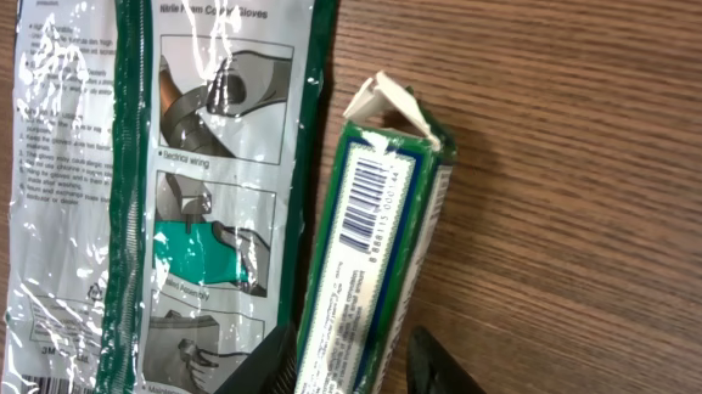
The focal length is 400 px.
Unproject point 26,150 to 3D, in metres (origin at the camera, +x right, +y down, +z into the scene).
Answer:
(-0.135, -0.019, 0.162)

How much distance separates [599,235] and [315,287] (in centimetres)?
8.4

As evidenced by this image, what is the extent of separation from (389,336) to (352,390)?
19mm

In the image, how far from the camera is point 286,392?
85 mm

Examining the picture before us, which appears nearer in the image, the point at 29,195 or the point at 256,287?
the point at 256,287

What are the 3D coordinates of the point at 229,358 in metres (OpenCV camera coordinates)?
(-0.045, 0.060, 0.146)

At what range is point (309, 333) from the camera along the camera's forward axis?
0.114 meters

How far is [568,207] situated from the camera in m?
0.116

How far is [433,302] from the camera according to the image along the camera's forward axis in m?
0.131

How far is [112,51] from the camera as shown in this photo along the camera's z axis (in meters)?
0.148

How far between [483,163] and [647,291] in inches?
2.31

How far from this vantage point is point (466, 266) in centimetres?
12.7

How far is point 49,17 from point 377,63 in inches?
5.29

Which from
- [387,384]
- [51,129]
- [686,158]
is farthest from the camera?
[51,129]

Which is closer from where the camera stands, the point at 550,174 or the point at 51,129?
the point at 550,174

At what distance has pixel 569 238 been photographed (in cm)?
11.7

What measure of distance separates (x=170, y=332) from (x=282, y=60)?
11.0 centimetres

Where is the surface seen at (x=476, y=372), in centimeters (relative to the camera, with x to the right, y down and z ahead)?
(4.1, 5.8, 12.9)

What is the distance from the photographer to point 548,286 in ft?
0.393

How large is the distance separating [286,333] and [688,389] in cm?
11.5

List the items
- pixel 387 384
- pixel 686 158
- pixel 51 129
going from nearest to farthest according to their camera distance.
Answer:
1. pixel 686 158
2. pixel 387 384
3. pixel 51 129

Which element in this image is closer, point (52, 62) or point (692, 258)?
point (692, 258)

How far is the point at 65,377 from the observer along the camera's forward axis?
0.171 metres
